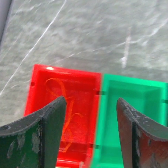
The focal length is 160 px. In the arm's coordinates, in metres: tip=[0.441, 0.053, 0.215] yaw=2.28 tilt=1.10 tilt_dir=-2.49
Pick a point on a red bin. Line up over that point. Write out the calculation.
Red bin: pixel (41, 83)
Going straight down, the gripper lands at: (84, 108)
Gap right in the image: about -0.082 m
Gap up in the image: about 0.041 m
Image right, in the arm's axes = (cos(yaw), sin(yaw)) = (cos(2.28), sin(2.28)) = (-0.651, 0.759)
Image up, in the arm's axes = (-sin(yaw), cos(yaw)) = (-0.759, -0.651)
Move = gap right * image right + gap up * image up = -0.082 * (-0.651, 0.759) + 0.041 * (-0.759, -0.651) = (0.022, -0.089) m
Goal = tip + move = (0.441, 0.053) + (0.022, -0.089) = (0.463, -0.036) m
Distance to move = sqrt(0.022^2 + (-0.089)^2) = 0.092 m
Already lined up (within 0.02 m)? 0.092 >= 0.02, so no
